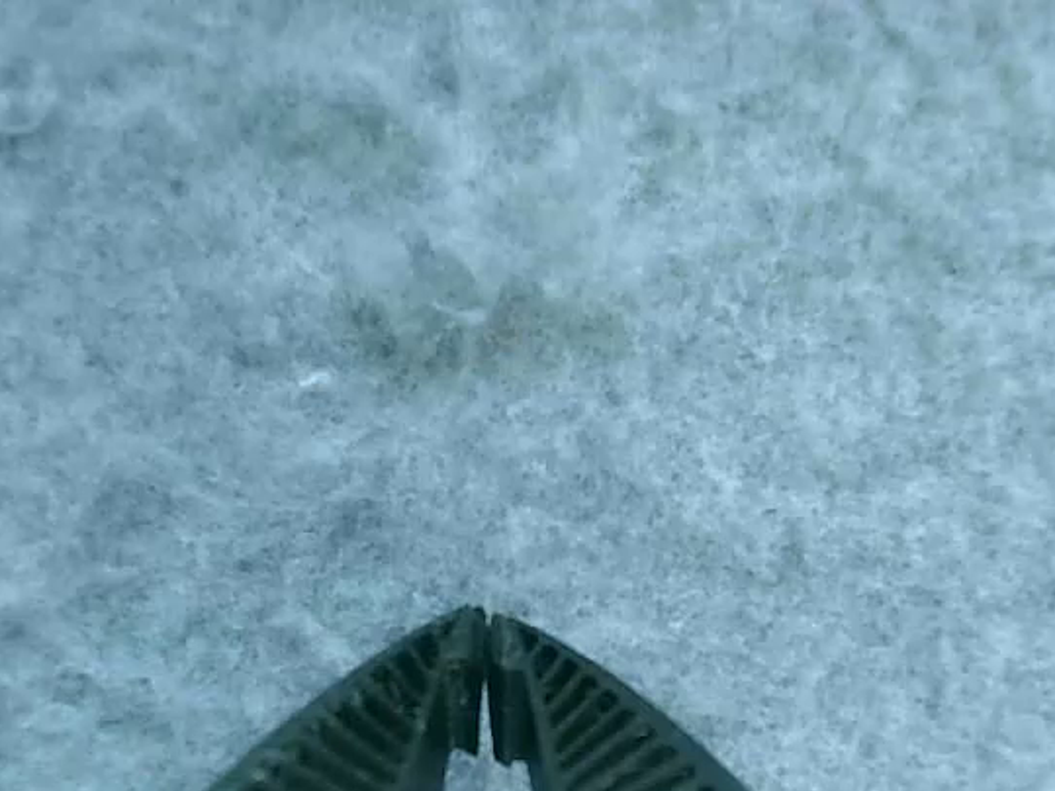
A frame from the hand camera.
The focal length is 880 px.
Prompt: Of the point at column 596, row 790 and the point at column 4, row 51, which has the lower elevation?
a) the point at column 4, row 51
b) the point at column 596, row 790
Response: a) the point at column 4, row 51

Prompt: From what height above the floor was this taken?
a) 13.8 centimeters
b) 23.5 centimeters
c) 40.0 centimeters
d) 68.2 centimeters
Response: a) 13.8 centimeters

